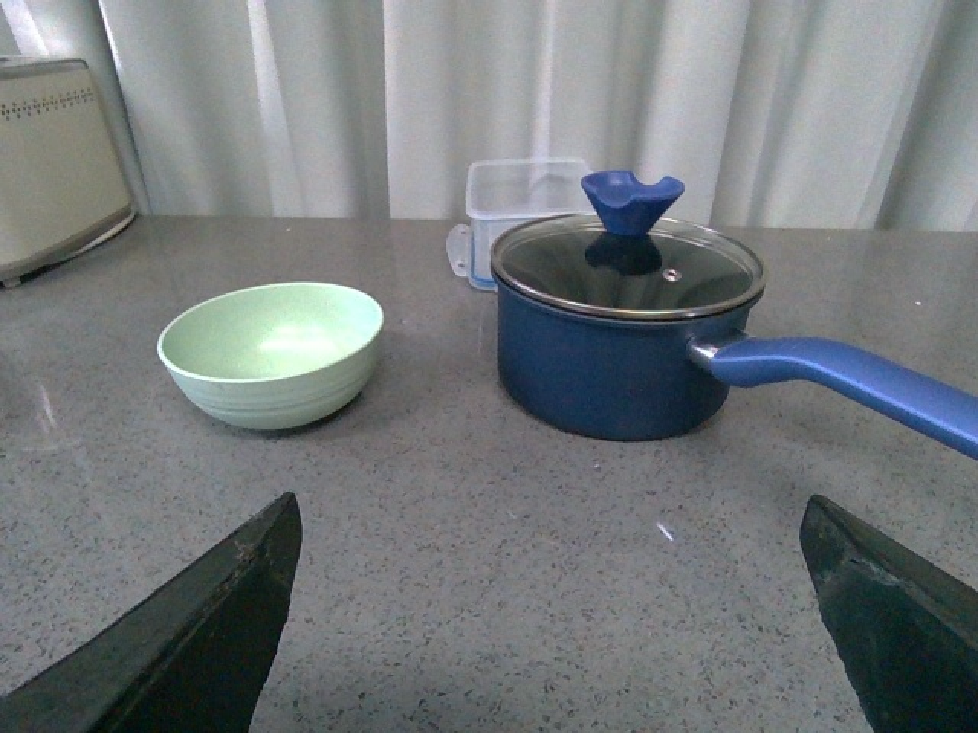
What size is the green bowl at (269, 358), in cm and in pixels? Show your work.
Physical size ≈ 12.4 cm
Edges: (159, 355), (376, 355)
Size in pixels = 376 - 159 = 217 px
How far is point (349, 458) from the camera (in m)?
0.355
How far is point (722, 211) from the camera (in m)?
0.751
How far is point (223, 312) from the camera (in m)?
0.410
